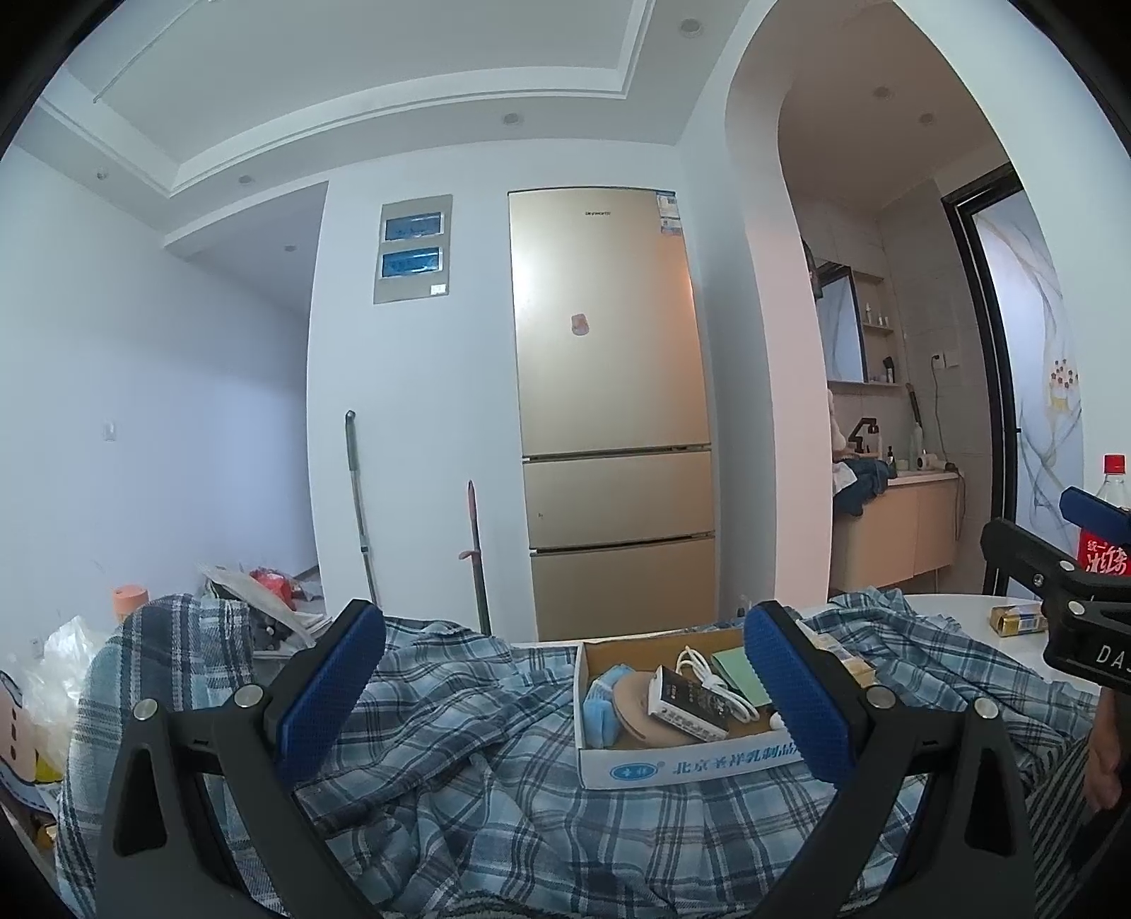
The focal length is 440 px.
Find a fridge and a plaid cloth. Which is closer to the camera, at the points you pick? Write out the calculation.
Fridge: at (606, 333), depth ≈ 114.3 cm
Plaid cloth: at (449, 802), depth ≈ 23.3 cm
Comparison: 23.3 < 114.3
Closer to the camera: plaid cloth
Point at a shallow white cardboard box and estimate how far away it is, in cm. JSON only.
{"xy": [760, 751], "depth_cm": 23.4}
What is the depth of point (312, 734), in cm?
6.3
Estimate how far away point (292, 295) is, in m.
2.831
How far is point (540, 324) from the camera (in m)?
1.131
